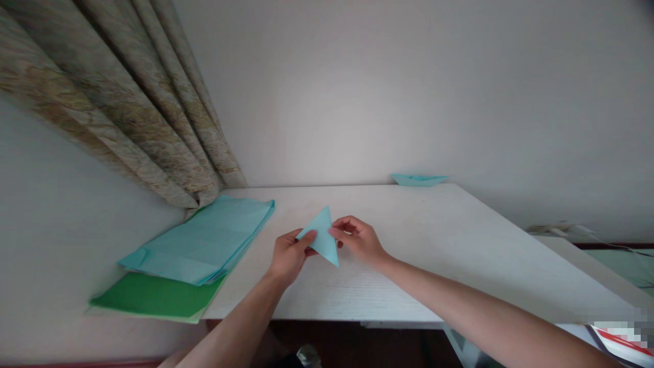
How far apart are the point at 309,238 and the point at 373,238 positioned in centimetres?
12.0

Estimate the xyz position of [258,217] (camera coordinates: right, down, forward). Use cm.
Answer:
(-18.2, 14.5, 45.4)

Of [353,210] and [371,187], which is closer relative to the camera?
[353,210]

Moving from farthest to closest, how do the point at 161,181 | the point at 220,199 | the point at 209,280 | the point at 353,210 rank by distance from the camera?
1. the point at 220,199
2. the point at 353,210
3. the point at 161,181
4. the point at 209,280

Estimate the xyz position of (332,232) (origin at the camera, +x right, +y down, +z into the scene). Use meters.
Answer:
(0.020, 0.136, 0.306)

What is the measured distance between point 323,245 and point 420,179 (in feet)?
1.619

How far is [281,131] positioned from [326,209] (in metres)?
0.503

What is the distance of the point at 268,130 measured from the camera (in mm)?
671

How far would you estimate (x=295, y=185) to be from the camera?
710 millimetres

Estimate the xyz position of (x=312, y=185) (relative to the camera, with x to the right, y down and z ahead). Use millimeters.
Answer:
(-45, 36, 694)

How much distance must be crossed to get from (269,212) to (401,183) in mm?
493

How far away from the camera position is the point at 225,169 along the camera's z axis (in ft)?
1.775

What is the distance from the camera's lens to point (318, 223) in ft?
1.067

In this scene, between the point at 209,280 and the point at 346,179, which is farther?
the point at 346,179

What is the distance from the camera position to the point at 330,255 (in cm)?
29.3

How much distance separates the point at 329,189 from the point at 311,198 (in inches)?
3.47

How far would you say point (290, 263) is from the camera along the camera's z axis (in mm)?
259

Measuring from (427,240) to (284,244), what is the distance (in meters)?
0.325

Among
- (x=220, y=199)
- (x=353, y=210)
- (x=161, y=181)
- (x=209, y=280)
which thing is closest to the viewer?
(x=209, y=280)

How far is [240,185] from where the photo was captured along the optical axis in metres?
0.603

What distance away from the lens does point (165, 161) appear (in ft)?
1.155

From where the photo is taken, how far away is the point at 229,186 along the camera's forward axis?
0.607 metres
